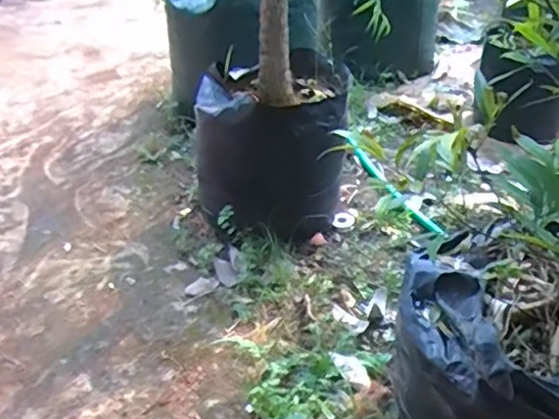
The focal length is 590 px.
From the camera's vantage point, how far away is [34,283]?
1.140 metres

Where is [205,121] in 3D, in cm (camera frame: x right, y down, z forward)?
(-15.2, -18.0, 121.3)

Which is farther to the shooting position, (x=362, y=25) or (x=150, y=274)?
(x=362, y=25)

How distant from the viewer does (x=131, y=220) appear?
4.377 ft

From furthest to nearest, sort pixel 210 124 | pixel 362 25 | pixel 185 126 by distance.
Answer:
1. pixel 362 25
2. pixel 185 126
3. pixel 210 124

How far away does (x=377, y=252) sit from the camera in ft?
4.107

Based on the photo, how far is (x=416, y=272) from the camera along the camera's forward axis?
2.594 feet

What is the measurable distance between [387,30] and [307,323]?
1314 mm

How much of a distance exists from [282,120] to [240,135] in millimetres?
100

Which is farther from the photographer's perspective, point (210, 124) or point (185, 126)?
point (185, 126)

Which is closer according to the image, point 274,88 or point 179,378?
point 179,378

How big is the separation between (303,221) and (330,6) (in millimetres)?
1223

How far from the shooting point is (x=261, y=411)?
2.782ft

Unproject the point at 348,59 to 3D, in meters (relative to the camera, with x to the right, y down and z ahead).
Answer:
(0.244, -0.534, 2.074)

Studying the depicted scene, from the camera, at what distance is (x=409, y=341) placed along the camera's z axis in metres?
0.752

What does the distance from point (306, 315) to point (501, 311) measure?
16.19 inches

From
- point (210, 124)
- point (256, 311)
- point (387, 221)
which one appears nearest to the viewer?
point (256, 311)

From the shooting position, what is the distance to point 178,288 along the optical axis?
1122 mm

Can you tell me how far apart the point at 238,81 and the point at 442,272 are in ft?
2.416

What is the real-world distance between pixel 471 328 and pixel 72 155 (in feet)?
4.355

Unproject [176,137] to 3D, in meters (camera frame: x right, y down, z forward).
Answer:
(-0.299, -0.210, 1.731)

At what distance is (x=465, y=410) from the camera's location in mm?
655

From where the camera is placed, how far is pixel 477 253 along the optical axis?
2.764 ft
